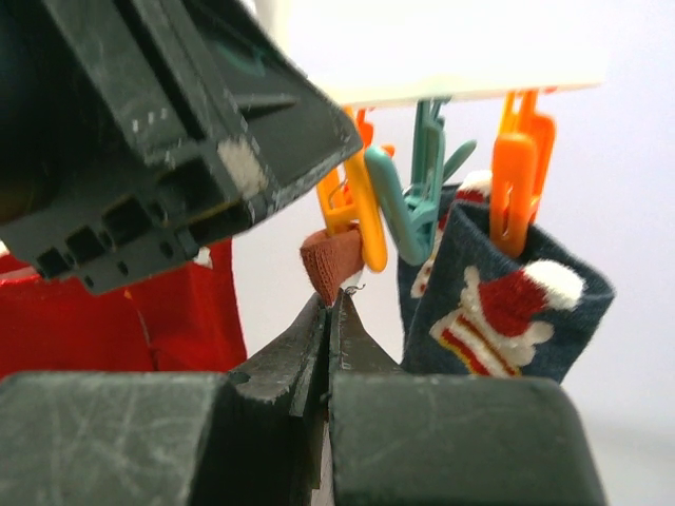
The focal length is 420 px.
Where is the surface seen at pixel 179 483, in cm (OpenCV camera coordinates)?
(-1.2, 1.6, 2.9)

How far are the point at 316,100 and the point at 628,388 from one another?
1.882 feet

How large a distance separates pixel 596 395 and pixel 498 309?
52.3cm

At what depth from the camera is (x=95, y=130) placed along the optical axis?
69mm

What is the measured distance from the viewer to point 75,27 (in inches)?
2.45

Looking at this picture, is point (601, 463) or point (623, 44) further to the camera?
point (601, 463)

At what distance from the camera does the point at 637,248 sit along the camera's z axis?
1.509ft

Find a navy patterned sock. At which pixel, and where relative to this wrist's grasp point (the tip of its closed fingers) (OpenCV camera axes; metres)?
(496,306), offset (0.050, -0.002, -0.027)

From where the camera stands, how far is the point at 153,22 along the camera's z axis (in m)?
0.07

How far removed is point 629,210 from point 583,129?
0.10 metres

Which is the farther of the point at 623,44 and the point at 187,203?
the point at 623,44

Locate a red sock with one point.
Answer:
(159, 316)

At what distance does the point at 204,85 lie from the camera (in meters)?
0.08

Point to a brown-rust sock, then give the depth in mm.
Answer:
(334, 264), 148 mm

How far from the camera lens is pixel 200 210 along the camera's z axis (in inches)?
3.20

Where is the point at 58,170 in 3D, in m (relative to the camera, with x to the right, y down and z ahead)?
(-0.056, -0.016, 0.080)

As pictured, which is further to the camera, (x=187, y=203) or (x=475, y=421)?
(x=187, y=203)

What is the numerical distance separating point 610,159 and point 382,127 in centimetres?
25.5

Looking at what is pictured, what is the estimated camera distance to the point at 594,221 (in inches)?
18.34

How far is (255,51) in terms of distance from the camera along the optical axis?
0.11m
